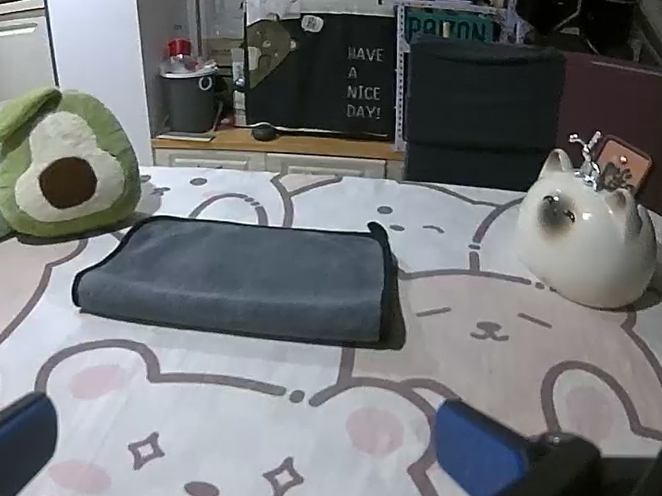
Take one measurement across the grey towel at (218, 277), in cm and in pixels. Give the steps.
True size ≈ 30.8 cm
Edge pixels: (80, 273), (394, 284)
Apparent size = √((394 − 80)² + (284 − 273)²) = 314 px
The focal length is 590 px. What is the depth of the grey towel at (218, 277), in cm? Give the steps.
Depth = focal length × true size ÷ apparent size = 590 × 30.8 ÷ 314 = 57.9 cm
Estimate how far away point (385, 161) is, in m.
2.264
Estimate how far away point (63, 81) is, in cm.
243.4
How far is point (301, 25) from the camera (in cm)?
217.1
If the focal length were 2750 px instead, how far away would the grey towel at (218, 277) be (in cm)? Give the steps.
Depth = focal length × true size ÷ apparent size = 2750 × 30.8 ÷ 314 = 269.7 cm
